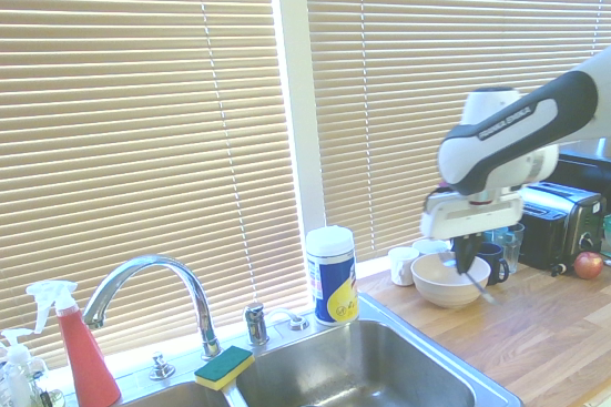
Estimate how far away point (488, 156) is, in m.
0.57
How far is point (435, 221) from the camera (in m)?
0.77
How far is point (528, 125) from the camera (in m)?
0.51
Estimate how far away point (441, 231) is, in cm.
78.7
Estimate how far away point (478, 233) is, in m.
0.83
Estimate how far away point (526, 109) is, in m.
0.50
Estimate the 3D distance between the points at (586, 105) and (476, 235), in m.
0.40
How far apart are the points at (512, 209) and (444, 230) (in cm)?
14.3
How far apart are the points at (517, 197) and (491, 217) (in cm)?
5.7
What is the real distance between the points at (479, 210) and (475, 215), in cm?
1.3
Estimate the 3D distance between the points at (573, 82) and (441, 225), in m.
0.36
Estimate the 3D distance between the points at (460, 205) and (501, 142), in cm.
23.3
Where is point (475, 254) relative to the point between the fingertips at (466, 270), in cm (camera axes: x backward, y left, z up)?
3.0, -1.0, 3.1
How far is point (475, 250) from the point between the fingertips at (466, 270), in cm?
5.4
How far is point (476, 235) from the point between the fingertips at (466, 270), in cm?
8.6
